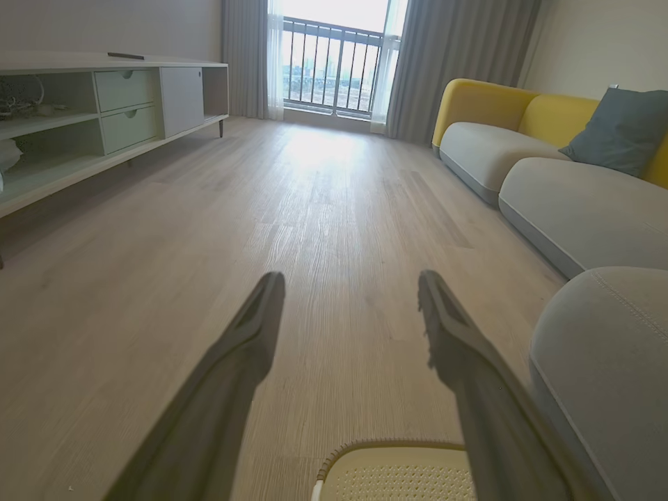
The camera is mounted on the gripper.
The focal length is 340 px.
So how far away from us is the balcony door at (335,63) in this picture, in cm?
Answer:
About 338.5 centimeters.
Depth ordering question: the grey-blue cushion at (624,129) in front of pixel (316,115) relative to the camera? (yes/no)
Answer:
yes
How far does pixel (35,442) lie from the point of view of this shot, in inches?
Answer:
Around 22.9 inches.
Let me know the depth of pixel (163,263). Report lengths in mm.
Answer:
1068 millimeters.
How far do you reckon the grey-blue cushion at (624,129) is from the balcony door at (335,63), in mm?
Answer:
Straight line: 2696 millimeters.
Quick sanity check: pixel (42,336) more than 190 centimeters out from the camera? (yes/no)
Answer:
no
